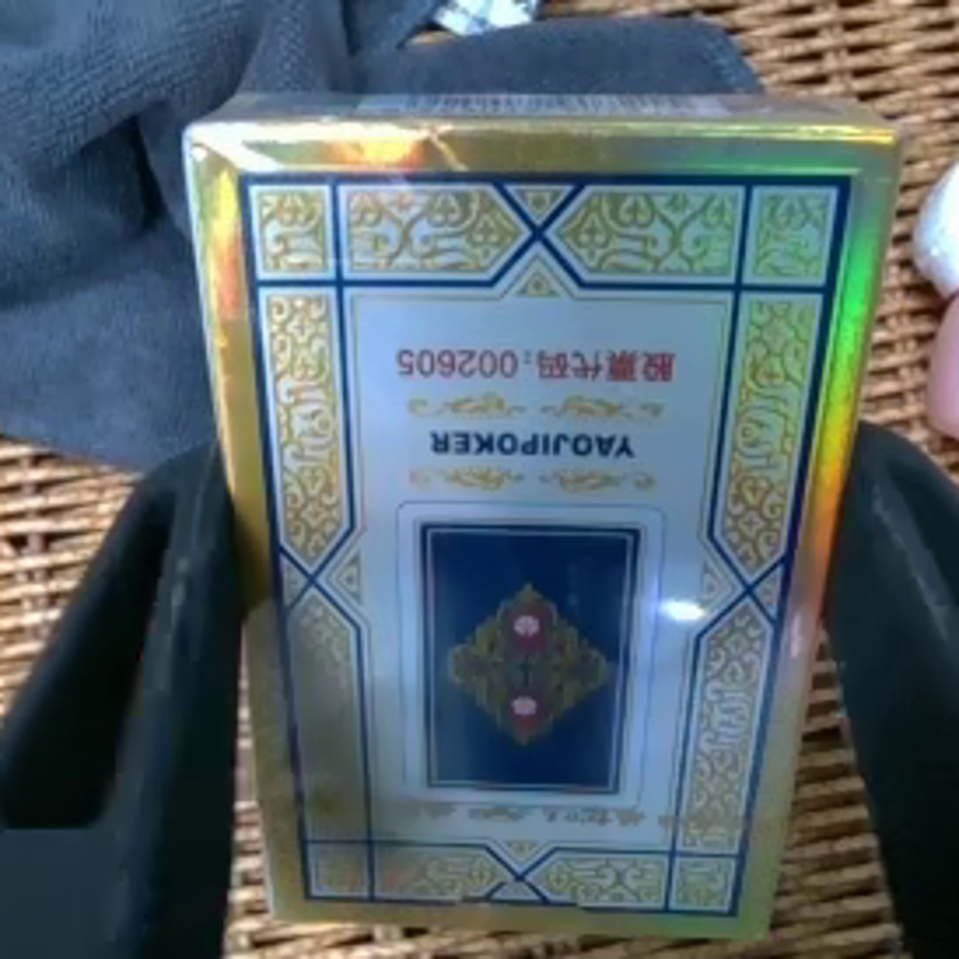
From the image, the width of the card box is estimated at 61 millimeters.
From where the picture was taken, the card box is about 115 millimeters away.
